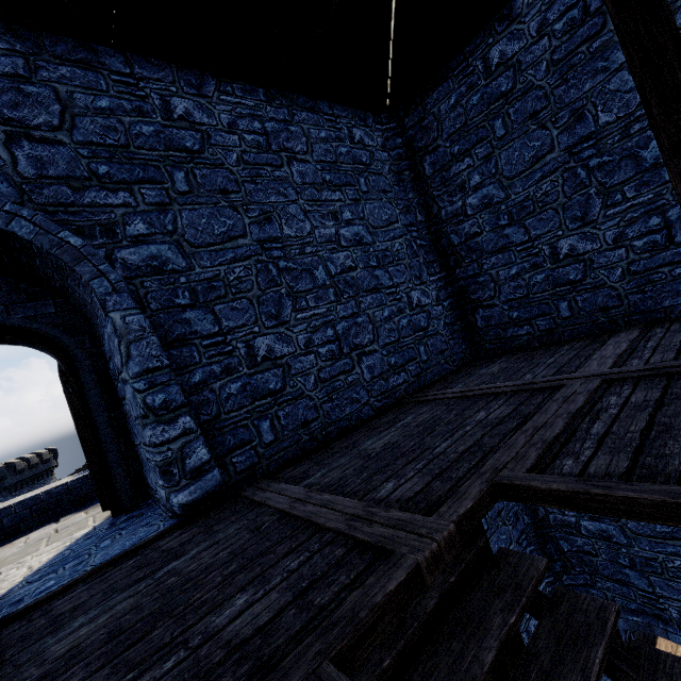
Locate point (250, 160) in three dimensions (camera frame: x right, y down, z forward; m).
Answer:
(-1.40, -2.81, 5.31)

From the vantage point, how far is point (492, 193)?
676 centimetres

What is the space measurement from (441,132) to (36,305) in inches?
307

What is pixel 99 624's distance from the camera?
2.32m

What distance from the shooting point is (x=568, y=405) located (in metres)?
3.20

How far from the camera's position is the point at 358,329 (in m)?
5.84

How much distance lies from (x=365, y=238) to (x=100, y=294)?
4.37m

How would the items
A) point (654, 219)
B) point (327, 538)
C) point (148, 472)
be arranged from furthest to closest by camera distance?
point (654, 219), point (148, 472), point (327, 538)

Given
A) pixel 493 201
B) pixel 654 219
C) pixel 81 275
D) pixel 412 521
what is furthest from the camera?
pixel 493 201

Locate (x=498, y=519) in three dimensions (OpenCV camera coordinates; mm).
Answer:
(3221, 3655, 6941)

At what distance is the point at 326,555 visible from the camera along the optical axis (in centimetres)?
221

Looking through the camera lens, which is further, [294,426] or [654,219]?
[654,219]

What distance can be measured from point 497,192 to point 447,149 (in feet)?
4.90

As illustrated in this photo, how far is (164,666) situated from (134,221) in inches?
167

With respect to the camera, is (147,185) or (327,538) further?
(147,185)

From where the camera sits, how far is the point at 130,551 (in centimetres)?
336

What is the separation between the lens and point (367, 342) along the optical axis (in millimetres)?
5906

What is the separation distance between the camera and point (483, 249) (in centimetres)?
715

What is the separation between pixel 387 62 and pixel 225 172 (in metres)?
3.97

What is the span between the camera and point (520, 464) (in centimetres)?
244

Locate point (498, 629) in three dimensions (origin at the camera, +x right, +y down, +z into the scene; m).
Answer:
(0.90, 1.64, 1.93)

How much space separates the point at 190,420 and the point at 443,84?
785 centimetres

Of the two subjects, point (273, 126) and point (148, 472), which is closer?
point (148, 472)
